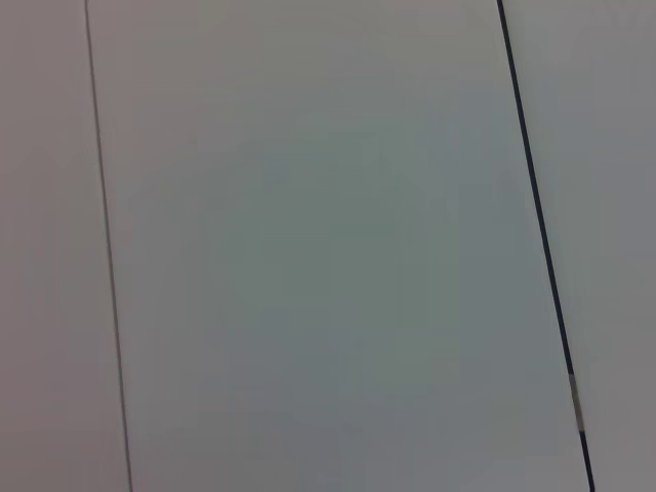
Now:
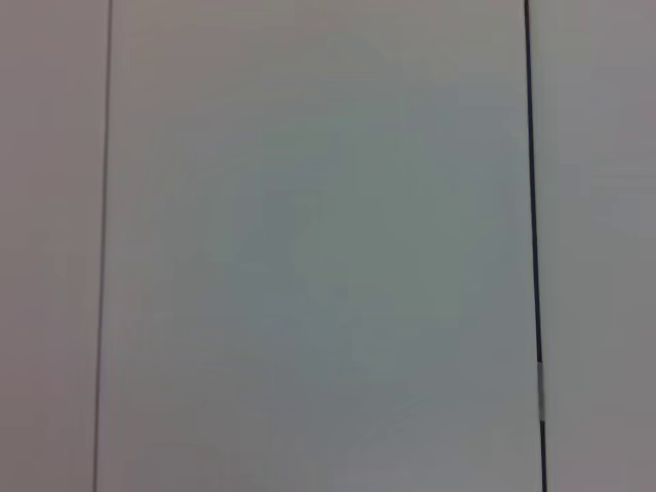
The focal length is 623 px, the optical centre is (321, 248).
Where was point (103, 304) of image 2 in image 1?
[117, 369]
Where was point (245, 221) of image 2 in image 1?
[248, 267]
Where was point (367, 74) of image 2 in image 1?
[350, 104]
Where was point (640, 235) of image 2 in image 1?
[650, 230]
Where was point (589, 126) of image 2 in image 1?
[582, 127]
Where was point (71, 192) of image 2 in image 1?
[72, 260]
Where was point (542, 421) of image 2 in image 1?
[582, 431]
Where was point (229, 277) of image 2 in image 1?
[239, 325]
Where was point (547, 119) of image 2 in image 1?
[538, 125]
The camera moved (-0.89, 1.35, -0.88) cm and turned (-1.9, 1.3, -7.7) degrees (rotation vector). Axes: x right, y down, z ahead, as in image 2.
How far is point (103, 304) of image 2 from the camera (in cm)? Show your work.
In image 1: (117, 369)
Lens distortion: small
With the camera's turn undone = (117, 369) rotated by (1.9, -1.3, 7.7) degrees = (89, 319)
Disparity in y = 319 - 304 = 15 px
Pixels from centre = 319 - 248 = 71 px
Depth = (focal length × move down - pixels from centre × move ahead) / disparity = (623 × 1.35 - 71 × (-0.88)) / 15 = (841.05 - (-62.48)) / 15 = 903.53 / 15 = 60.2 cm
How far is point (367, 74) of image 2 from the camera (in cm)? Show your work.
In image 1: (350, 104)
Lens distortion: small
With the camera's turn undone = (350, 104) rotated by (1.9, -1.3, 7.7) degrees = (357, 87)
Disparity in y = 87 - 74 = 13 px
Pixels from centre = 87 - 248 = -161 px
Depth = (focal length × move down - pixels from centre × move ahead) / disparity = (623 × 1.35 - (-161) × (-0.88)) / 13 = (841.05 - 141.68) / 13 = 699.37 / 13 = 53.8 cm
